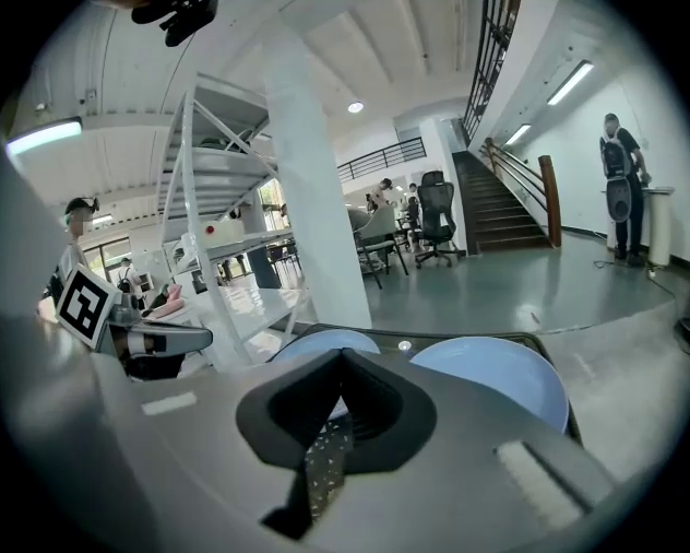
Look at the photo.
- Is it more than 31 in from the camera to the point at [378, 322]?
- yes
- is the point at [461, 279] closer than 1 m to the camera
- no
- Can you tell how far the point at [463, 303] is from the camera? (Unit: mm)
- 1053 mm
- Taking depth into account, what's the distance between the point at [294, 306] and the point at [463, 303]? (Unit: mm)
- 1155 mm
